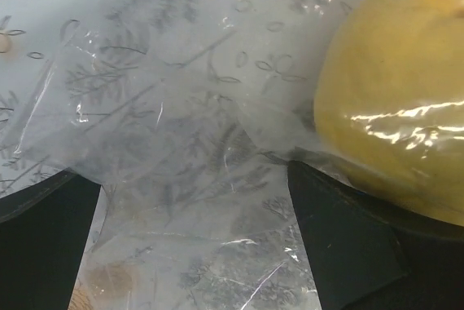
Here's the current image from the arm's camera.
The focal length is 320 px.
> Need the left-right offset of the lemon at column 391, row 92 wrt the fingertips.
I'd say 2.2 in to the right.
